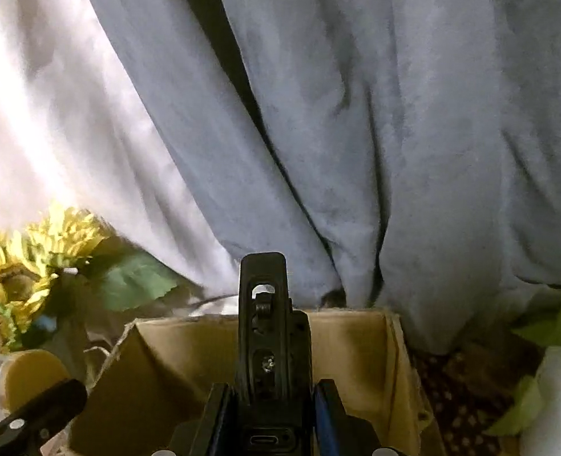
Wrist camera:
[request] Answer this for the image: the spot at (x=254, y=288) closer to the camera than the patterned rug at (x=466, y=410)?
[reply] Yes
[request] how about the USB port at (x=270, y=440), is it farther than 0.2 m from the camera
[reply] No
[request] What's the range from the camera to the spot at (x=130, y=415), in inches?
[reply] It's 10.1 in away.
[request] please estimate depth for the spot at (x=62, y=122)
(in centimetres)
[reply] The spot at (x=62, y=122) sits about 29.9 cm away.
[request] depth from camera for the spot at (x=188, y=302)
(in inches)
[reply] 16.6 in.
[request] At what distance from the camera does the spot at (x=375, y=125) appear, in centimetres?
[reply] Somewhere near 28.3 cm.
